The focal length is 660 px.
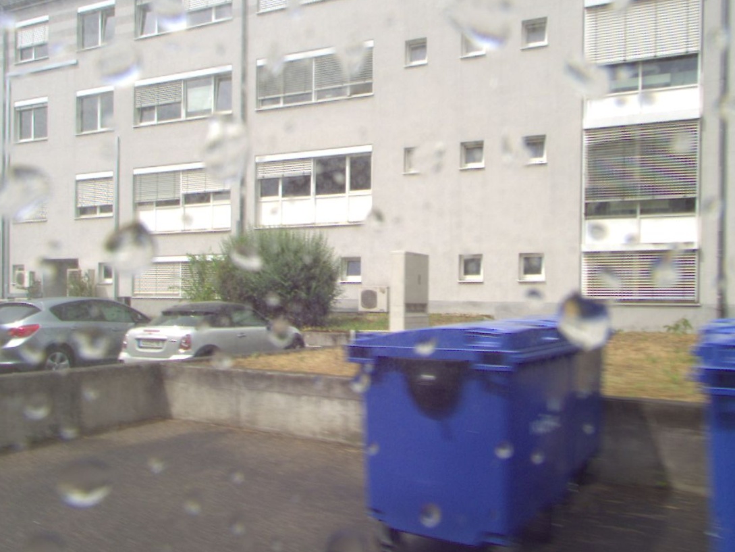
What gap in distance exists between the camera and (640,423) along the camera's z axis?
5303 millimetres

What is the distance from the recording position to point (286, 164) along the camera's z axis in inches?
844

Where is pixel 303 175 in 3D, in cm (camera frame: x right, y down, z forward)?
(-250, -376, 2588)

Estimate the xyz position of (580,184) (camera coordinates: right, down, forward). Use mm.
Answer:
(5594, -2306, 17743)

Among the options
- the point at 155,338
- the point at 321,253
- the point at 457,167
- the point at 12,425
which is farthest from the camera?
the point at 457,167

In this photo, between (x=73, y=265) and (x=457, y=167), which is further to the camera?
(x=73, y=265)

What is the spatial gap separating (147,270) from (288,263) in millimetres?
10101

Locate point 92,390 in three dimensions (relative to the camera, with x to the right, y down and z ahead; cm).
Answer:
(-301, 120, 710)

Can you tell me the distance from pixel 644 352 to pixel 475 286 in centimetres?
815

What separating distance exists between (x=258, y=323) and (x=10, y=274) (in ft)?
63.6

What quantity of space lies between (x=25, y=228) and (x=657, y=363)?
24.8 metres

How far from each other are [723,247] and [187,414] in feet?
45.5

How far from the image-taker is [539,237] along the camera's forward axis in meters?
18.1

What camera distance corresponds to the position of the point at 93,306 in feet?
39.7

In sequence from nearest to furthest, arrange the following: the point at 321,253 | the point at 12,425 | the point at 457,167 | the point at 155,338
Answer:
1. the point at 12,425
2. the point at 155,338
3. the point at 321,253
4. the point at 457,167

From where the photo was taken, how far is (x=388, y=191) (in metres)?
19.9

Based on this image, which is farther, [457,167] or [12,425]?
[457,167]

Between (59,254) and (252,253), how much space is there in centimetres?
1323

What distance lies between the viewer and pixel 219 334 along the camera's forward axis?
417 inches

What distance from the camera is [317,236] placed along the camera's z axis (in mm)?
16793

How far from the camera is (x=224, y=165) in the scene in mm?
22441

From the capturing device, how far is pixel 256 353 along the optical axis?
9.31m

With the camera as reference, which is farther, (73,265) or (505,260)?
(73,265)
